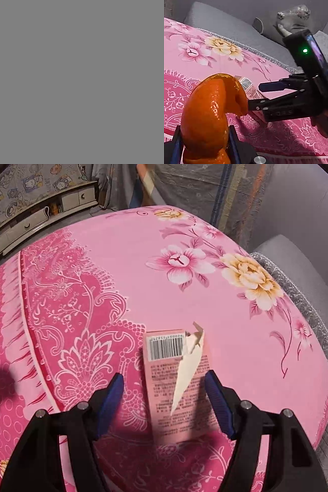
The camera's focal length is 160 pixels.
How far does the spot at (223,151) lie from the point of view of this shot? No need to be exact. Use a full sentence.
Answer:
In camera coordinates, the spot at (223,151) has a depth of 9cm.
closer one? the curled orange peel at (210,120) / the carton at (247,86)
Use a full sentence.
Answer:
The curled orange peel at (210,120) and the carton at (247,86) differ in depth, and the closer of them is the curled orange peel.
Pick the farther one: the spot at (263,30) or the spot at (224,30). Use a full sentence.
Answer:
In terms of distance to the camera, between the spot at (263,30) and the spot at (224,30) the larger belongs to the spot at (263,30).
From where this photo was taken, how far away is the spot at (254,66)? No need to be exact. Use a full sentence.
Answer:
Along the camera's viewing axis, the spot at (254,66) is 49cm out.
